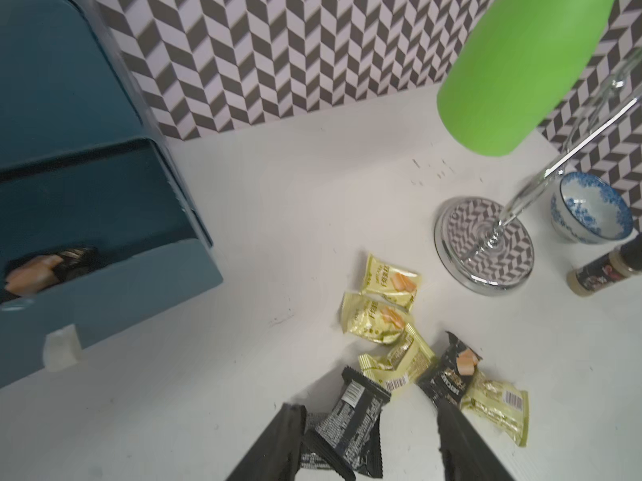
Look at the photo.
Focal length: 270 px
Query: Estimate the camera's range to the black packet at x=76, y=258.
Result: 26.2 cm
Query: Could you work out how far sideways the hand has to go to line up with the black packet at x=76, y=258?
Result: Left 26.6 cm
